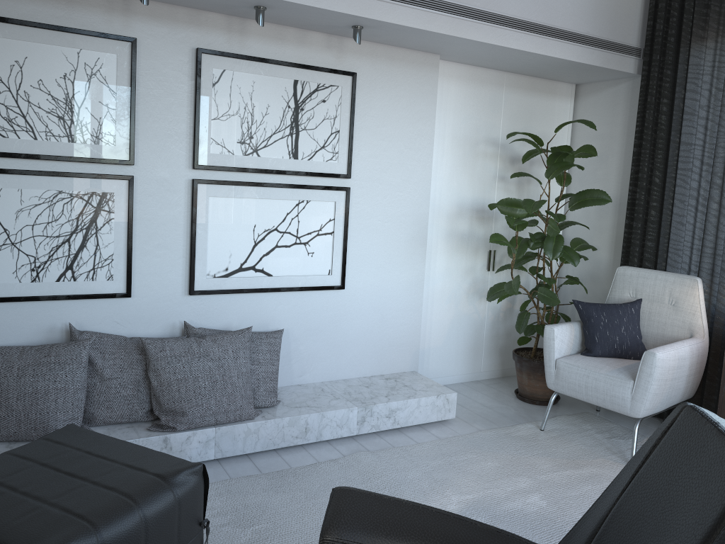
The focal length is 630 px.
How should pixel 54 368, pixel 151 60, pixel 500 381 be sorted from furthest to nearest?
pixel 500 381, pixel 151 60, pixel 54 368

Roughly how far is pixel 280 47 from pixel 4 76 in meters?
1.15

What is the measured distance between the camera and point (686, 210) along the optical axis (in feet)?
10.7

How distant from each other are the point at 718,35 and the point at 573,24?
684 mm

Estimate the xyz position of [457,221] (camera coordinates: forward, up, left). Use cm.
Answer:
(368, 15, -56)

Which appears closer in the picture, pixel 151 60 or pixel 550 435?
pixel 151 60

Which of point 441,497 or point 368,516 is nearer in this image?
point 368,516

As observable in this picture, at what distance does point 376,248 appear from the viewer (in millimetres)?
3304

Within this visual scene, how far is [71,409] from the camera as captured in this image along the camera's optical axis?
239 centimetres

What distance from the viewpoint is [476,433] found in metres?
3.05

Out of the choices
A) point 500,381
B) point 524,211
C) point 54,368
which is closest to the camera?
point 54,368

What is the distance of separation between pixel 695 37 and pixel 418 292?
1934mm

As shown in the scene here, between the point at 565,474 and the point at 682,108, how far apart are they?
77.3 inches

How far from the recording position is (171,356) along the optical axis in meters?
2.57

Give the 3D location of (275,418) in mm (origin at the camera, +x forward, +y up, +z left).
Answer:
(2703, -741, 374)

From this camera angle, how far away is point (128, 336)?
2733 mm

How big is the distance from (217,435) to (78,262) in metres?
0.92

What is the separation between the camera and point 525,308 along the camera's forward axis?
3753 millimetres

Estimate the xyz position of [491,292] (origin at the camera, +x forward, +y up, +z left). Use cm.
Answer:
(354, -26, -73)

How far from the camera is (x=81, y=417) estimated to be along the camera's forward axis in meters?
2.43

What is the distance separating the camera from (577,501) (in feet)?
7.97

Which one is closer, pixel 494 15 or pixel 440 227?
pixel 494 15

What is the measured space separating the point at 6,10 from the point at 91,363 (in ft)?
4.57
